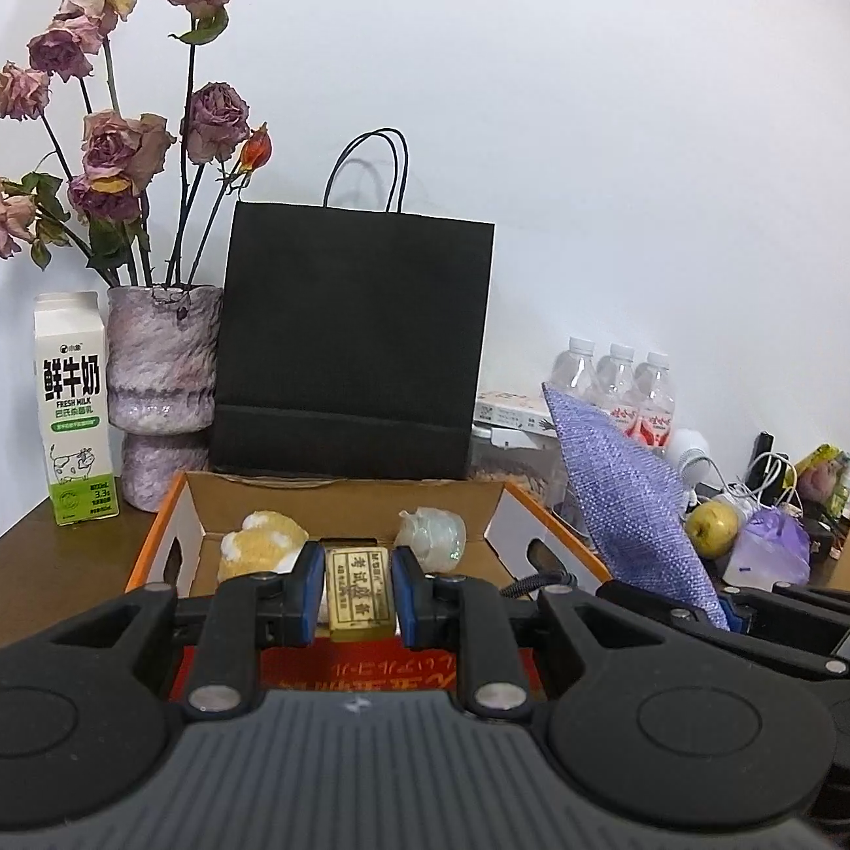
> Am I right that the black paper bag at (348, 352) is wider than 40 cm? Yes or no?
no
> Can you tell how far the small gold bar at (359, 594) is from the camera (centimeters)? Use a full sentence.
The depth of the small gold bar at (359, 594) is 12.5 cm.
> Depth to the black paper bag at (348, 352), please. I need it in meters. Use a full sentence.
Relative to the camera, the black paper bag at (348, 352) sits at a depth of 0.463 m.
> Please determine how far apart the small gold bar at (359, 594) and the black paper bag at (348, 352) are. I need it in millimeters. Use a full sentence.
The actual distance between the small gold bar at (359, 594) and the black paper bag at (348, 352) is close to 359 mm.
